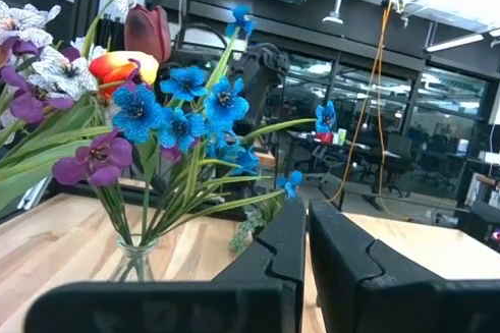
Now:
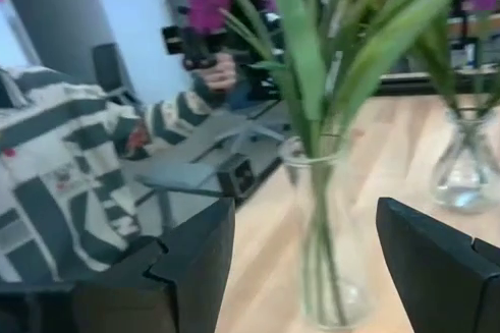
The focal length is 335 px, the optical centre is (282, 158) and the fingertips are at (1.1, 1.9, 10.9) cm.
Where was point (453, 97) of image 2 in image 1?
[126, 223]
